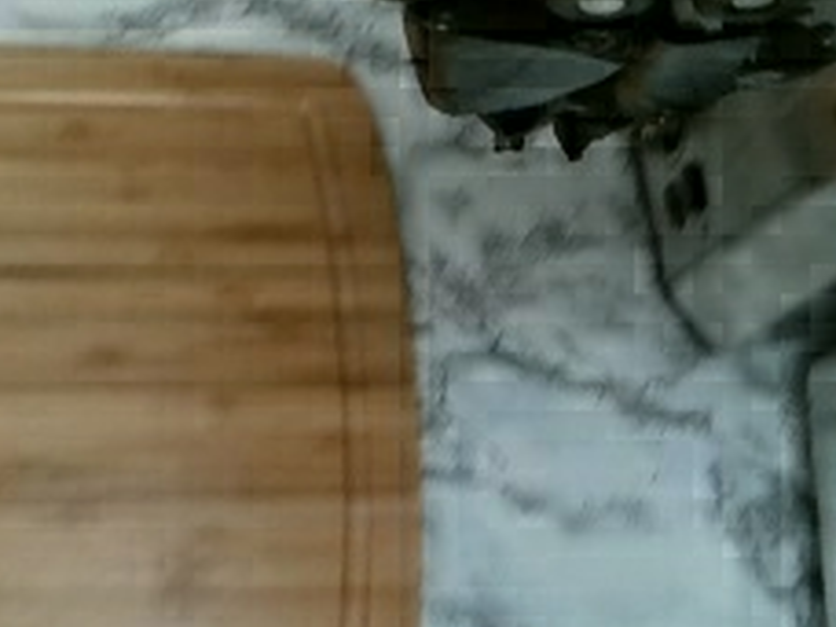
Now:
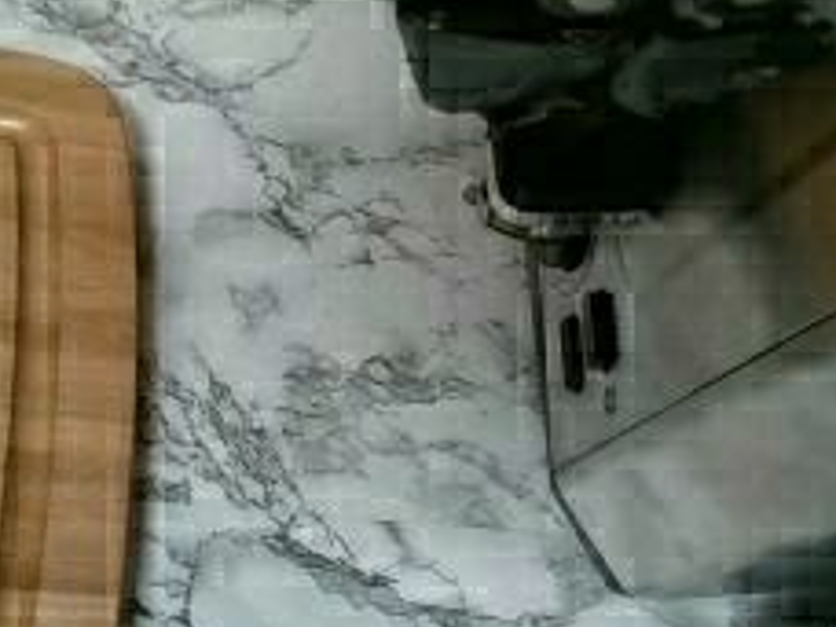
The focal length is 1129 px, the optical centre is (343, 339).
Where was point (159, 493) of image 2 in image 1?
[418, 329]
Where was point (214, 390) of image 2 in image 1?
[438, 262]
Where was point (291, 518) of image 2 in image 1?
[499, 335]
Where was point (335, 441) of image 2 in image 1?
[519, 284]
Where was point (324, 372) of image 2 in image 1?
[506, 239]
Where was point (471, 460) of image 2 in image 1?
[604, 286]
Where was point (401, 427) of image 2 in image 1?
[559, 270]
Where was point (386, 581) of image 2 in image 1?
[562, 368]
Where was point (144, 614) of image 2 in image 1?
[423, 404]
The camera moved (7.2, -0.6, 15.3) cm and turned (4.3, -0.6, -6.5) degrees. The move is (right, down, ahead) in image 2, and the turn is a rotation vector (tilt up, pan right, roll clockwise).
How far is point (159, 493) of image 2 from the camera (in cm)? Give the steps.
Same point in image 1: (418, 329)
Lens distortion: small
Without the rotation = (418, 329) rotated by (-4.3, 0.6, 6.5) degrees = (426, 423)
Disparity in x = 426 − 159 = 267 px
Pixels from centre = 426 − 343 = 83 px
Depth = (focal length × move right − pixels from centre × move ahead) ÷ disparity = (1129 × 7.2 − 83 × 15.3) ÷ 267 = (8128.8 − 1269.9) ÷ 267 = 6858.9 ÷ 267 = 25.7 cm
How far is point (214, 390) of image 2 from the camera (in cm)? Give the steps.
Same point in image 1: (438, 262)
Lens distortion: small
Without the rotation = (438, 262) rotated by (-4.3, 0.6, 6.5) degrees = (453, 359)
Disparity in x = 453 − 214 = 239 px
Pixels from centre = 453 − 343 = 110 px
Depth = (focal length × move right − pixels from centre × move ahead) ÷ disparity = (1129 × 7.2 − 110 × 15.3) ÷ 239 = (8128.8 − 1683) ÷ 239 = 6445.8 ÷ 239 = 27.0 cm
